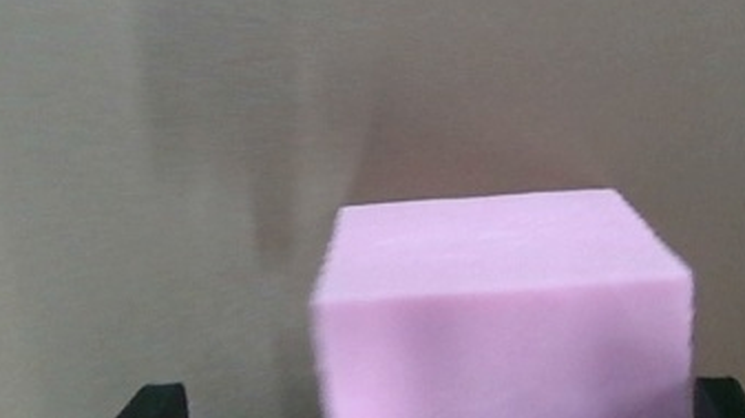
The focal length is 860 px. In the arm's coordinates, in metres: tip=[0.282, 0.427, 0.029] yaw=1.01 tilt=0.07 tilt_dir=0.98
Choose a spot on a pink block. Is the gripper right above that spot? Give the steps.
Pink block: pixel (505, 335)
Going straight down, the gripper lands at: (441, 394)
Gap right in the picture ≈ 0.009 m
Gap up in the picture ≈ 0.022 m
Picture right, in the arm's axes = (cos(yaw), sin(yaw)) = (cos(1.01), sin(1.01)) = (0.532, 0.847)
Picture up, in the arm's axes = (-sin(yaw), cos(yaw)) = (-0.847, 0.532)
Move = gap right × picture right + gap up × picture up = 0.009 × (0.532, 0.847) + 0.022 × (-0.847, 0.532) = (-0.014, 0.019) m
Goal = tip + move = (0.282, 0.427) + (-0.014, 0.019) = (0.268, 0.446) m
Length of the move = √((-0.014)² + 0.019²) = 0.024 m
Lined up (within 0.02 m)? 0.024 ≥ 0.02, so no
